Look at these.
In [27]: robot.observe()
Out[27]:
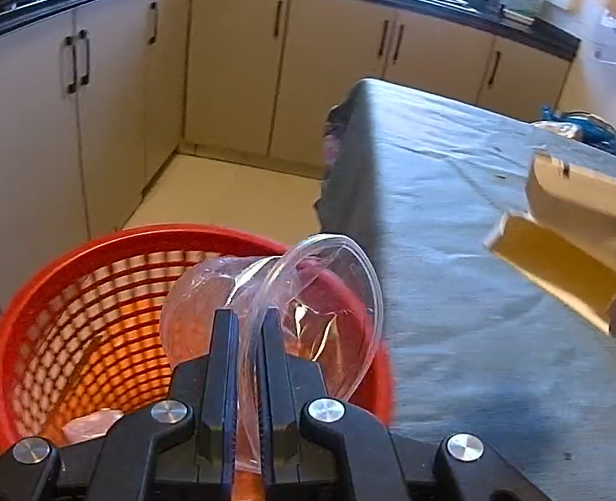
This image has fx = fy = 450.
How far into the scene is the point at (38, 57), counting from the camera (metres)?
0.650 metres
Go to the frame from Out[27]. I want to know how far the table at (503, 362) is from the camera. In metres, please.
0.249 metres
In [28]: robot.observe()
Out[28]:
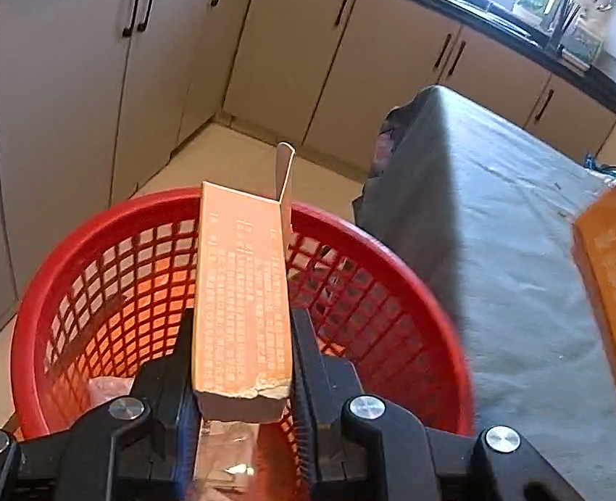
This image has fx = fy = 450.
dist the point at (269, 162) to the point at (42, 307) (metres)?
1.545 metres
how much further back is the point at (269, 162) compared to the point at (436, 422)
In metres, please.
1.457 metres
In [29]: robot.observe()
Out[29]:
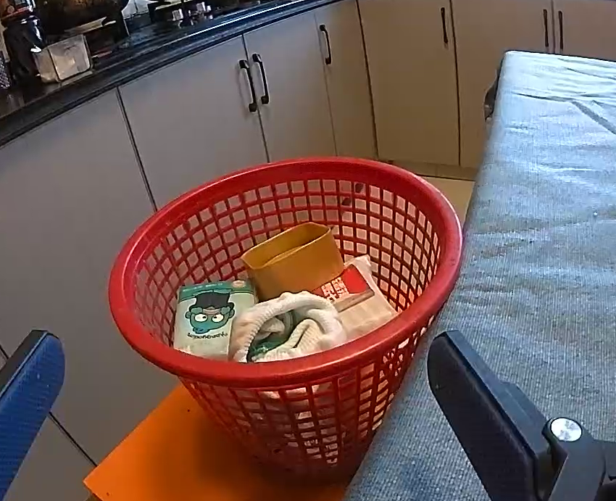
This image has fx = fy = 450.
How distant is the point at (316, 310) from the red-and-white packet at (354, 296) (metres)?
0.040 metres
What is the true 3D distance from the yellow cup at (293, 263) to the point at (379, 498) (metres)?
0.189 metres
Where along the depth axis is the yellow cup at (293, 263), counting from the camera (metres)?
0.301 metres
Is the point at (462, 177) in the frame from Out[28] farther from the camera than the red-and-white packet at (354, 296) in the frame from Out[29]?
yes
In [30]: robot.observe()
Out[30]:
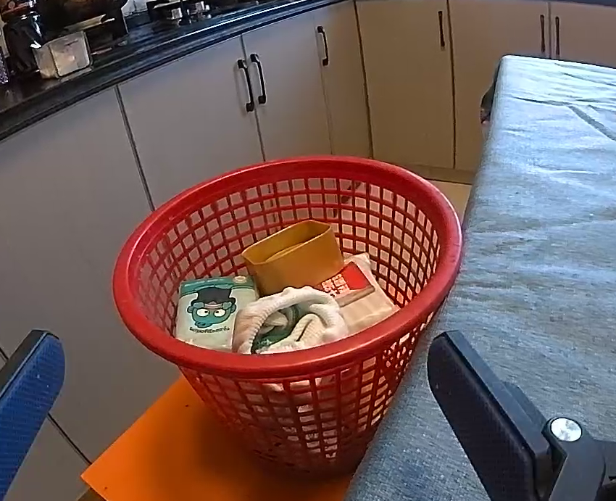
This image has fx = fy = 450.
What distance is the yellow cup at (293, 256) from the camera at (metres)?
0.305 metres
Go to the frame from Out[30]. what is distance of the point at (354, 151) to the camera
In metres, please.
1.681 metres
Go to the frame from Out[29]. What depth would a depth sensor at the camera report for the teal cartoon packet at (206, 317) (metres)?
0.285 metres
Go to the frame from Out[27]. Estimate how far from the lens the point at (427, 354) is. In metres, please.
0.244 metres
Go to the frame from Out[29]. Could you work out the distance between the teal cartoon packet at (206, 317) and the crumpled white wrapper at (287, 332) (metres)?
0.071 metres
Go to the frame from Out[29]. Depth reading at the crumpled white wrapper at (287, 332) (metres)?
0.239 metres
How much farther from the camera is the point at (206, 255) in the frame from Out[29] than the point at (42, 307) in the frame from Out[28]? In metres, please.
0.183 metres
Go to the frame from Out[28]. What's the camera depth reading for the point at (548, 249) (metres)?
0.359 metres
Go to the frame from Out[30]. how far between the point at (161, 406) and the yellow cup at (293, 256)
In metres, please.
0.199 metres
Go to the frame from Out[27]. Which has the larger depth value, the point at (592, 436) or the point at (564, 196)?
the point at (592, 436)
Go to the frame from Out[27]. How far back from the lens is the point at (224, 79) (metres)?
1.541 metres
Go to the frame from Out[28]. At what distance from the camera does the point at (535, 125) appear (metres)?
1.434 metres
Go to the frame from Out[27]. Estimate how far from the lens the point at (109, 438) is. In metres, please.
0.072 metres
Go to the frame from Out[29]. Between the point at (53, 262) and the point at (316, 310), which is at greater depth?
the point at (53, 262)
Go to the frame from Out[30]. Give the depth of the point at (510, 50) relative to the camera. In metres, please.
1.329 metres
